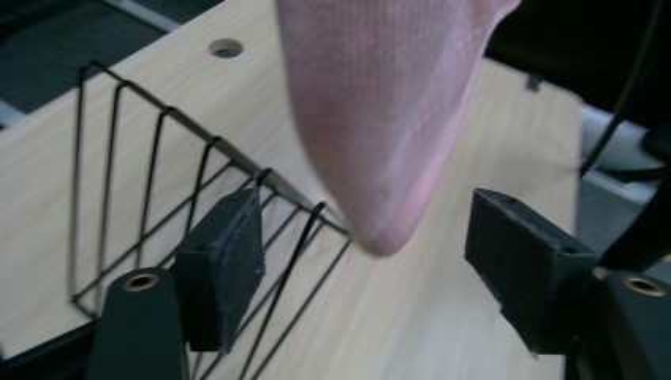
Can you tell how far pixel x=595, y=315 is from the camera? Answer in cm. Roughly is fine.
=> I'd say 7 centimeters.
In terms of depth, which comes first from the camera: pixel x=629, y=154 or pixel x=274, y=211?
=> That's pixel x=274, y=211.
Guess how far pixel x=182, y=263 is from the lens. Answer in cm. Roughly is fine.
=> Estimated at 7 centimeters.
Can you tell if pixel x=548, y=102 is more than 34 centimeters away from the camera?
=> Yes
What's the camera's distance to pixel x=18, y=34? Answer in cm. Roughly is fine.
=> The depth is 141 centimeters.
